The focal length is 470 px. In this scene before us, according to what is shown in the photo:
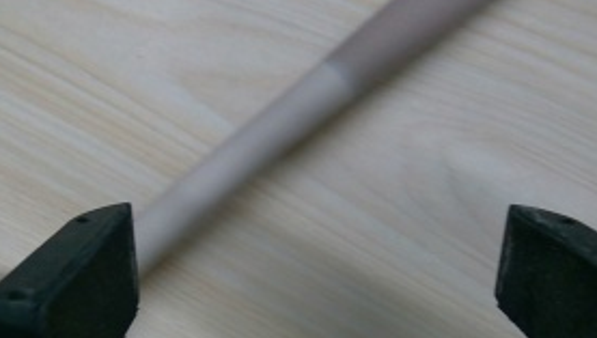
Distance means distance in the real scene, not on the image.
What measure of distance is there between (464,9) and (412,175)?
61 millimetres

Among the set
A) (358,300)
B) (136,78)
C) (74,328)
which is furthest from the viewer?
(136,78)

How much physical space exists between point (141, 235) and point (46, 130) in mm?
50

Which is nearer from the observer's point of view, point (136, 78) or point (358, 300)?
point (358, 300)

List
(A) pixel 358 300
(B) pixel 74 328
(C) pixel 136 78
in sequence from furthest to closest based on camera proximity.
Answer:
(C) pixel 136 78, (A) pixel 358 300, (B) pixel 74 328

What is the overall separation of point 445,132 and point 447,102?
10 mm

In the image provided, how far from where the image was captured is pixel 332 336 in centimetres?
13.3

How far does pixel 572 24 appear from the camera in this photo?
16.0 centimetres

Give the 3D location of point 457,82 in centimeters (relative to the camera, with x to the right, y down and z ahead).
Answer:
(5.1, -2.8, 15.5)

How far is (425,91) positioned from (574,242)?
0.084m

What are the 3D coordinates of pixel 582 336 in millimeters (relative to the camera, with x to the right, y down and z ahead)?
(46, 27, 76)

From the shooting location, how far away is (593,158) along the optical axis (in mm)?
147

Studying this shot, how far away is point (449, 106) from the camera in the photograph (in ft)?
0.501

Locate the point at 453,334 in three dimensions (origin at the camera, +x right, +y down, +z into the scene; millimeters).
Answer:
(44, 48, 133)

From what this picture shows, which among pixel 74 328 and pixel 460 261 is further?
pixel 460 261

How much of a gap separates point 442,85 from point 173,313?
11.1 centimetres

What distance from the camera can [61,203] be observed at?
14.5 cm

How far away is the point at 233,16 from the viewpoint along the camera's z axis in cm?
16.3

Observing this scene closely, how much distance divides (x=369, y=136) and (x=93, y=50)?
3.87 inches

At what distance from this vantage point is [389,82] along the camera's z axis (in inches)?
6.11

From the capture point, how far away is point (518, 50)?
0.158 m

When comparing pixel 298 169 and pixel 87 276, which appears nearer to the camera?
pixel 87 276

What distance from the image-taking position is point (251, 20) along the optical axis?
0.163 meters
